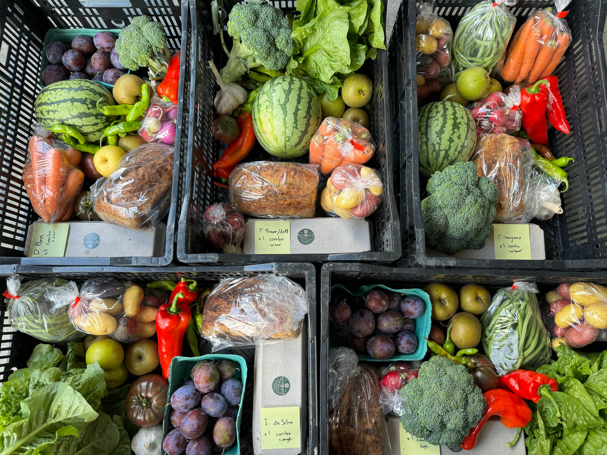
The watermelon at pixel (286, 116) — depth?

36.2 inches, roughly.

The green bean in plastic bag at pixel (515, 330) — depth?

34.7 inches, roughly.

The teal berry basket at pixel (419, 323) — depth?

36.0 inches, roughly.

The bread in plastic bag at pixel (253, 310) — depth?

31.7 inches, roughly.

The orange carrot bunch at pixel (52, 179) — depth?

35.9 inches, roughly.

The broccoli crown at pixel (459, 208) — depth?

33.1 inches, roughly.

